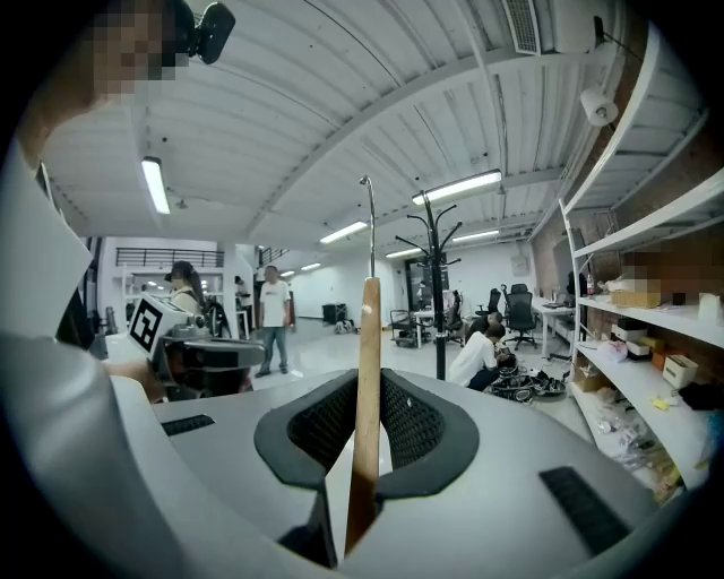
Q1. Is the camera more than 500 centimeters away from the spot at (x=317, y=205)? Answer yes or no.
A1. no

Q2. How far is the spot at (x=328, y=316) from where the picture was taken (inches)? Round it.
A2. 231 inches

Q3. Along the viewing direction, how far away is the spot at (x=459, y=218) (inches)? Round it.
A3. 148 inches

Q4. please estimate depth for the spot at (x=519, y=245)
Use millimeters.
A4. 4291 millimeters

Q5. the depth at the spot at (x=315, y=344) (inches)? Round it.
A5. 173 inches

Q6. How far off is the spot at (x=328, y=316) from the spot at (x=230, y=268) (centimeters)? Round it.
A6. 346 centimeters

